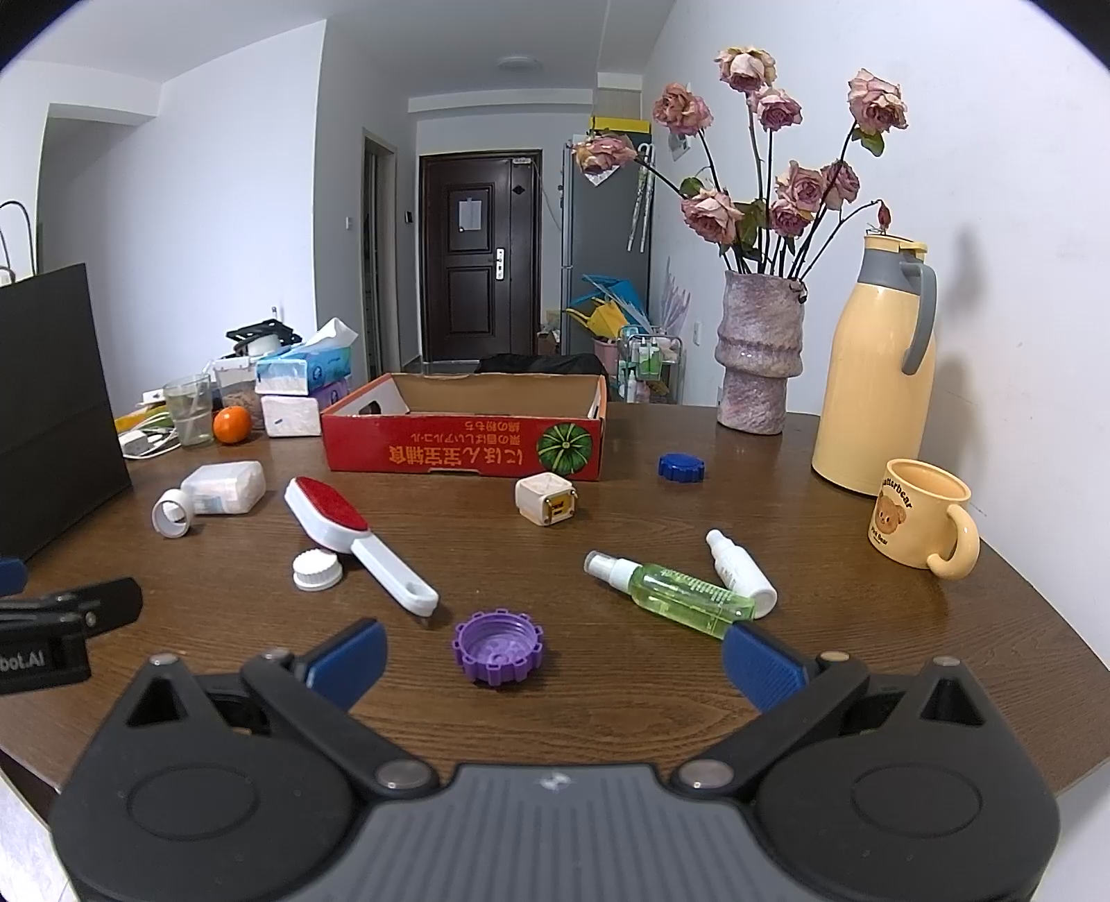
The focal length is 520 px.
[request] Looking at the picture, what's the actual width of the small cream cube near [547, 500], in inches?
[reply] 2.2 in.
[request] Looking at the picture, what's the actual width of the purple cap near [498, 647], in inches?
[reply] 2.2 in.
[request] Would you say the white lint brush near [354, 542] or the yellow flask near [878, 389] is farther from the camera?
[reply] The yellow flask.
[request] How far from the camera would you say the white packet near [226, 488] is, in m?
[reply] 0.469 m.
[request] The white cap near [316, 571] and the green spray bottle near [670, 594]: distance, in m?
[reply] 0.268 m.
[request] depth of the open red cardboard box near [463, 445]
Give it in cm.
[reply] 56.1 cm.
